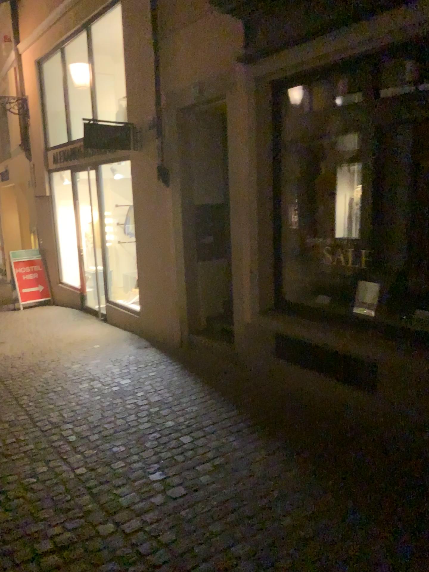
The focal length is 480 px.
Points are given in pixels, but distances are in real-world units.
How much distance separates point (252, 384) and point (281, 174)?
79.0 inches

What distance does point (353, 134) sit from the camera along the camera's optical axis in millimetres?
3748

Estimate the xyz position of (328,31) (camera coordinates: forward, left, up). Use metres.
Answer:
(3.42, -0.83, 1.78)

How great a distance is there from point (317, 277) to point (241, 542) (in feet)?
8.75

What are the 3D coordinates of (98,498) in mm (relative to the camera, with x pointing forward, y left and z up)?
(2762, 669, -1270)

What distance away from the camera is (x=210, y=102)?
4723mm

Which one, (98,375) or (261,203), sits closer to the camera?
(261,203)

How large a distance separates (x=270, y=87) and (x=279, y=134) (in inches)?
16.7

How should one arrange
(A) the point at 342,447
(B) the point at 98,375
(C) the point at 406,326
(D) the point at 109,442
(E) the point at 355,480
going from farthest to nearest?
(B) the point at 98,375, (C) the point at 406,326, (D) the point at 109,442, (A) the point at 342,447, (E) the point at 355,480

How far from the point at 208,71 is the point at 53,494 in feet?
12.6

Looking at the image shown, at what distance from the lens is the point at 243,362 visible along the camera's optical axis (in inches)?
192

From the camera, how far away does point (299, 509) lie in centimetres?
251

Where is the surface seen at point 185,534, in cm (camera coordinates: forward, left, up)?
(241, 14, -129)

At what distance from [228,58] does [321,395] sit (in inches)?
123

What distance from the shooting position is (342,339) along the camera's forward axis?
3719 millimetres

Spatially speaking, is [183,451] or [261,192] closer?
[183,451]

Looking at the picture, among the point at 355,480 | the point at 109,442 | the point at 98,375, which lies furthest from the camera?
the point at 98,375

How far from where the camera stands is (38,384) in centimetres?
477

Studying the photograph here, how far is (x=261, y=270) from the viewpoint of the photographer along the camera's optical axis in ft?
14.7

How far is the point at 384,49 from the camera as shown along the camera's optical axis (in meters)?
3.27

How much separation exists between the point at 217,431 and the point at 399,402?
1.33 meters

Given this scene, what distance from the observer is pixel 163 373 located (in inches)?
192

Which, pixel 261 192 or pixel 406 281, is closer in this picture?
pixel 406 281
